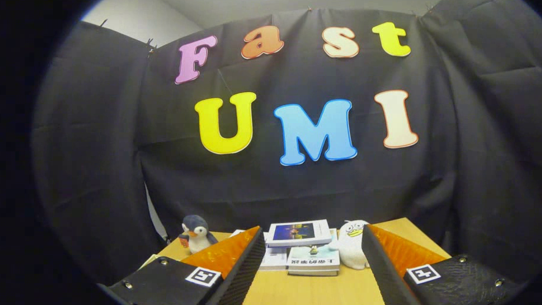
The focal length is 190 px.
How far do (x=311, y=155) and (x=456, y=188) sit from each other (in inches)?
30.31

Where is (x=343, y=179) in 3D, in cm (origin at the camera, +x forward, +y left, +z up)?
(86.1, -33.7, -14.7)

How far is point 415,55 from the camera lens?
701 mm

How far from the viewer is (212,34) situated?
3.363 feet

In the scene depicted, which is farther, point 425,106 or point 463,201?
point 425,106

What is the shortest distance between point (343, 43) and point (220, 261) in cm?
114.5

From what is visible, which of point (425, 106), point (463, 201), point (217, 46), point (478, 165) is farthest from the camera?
point (217, 46)

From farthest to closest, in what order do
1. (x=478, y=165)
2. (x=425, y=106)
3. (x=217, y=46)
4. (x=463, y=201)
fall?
(x=217, y=46) > (x=425, y=106) > (x=463, y=201) > (x=478, y=165)

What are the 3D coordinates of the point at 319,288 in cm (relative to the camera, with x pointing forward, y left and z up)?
(43.1, -11.6, -47.4)

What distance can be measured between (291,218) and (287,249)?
0.902 ft

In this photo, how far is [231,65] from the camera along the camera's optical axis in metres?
0.99

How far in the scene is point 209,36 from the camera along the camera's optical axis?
1034 millimetres

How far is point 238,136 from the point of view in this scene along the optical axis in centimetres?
97.0

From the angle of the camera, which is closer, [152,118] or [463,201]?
[463,201]

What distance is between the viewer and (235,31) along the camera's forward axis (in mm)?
989

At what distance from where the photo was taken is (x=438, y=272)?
0.05m

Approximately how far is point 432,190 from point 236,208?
3.327 feet

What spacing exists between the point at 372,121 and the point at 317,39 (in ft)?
2.00

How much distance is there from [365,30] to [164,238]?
6.733 feet

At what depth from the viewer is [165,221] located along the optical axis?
3.685 feet

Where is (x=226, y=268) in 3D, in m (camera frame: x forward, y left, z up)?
(0.089, 0.030, -0.074)

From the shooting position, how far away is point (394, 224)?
0.68m

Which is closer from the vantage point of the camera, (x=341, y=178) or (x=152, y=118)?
(x=341, y=178)
